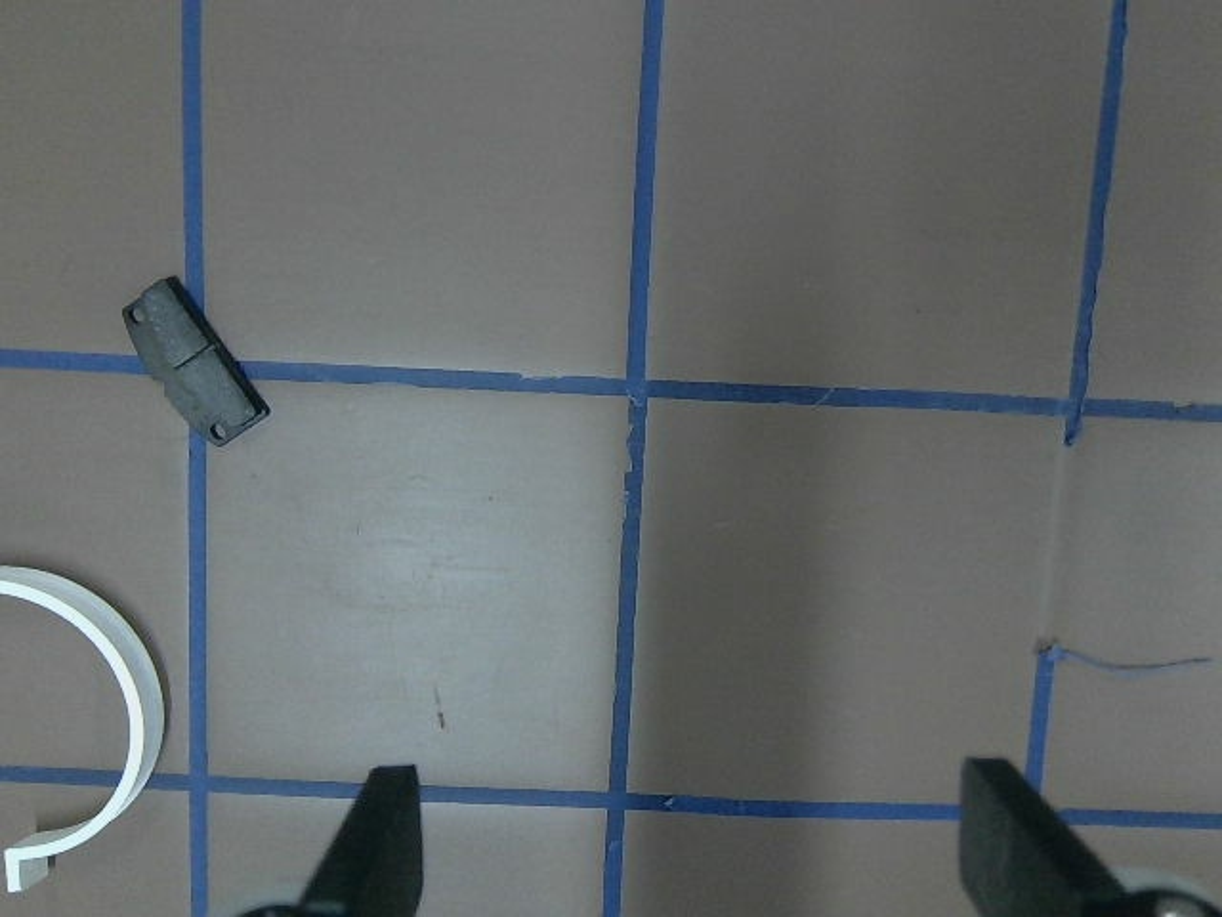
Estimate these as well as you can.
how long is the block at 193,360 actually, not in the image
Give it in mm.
close to 89mm
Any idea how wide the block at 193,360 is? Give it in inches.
My estimate is 1.6in.
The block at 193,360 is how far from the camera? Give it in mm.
Around 471mm.
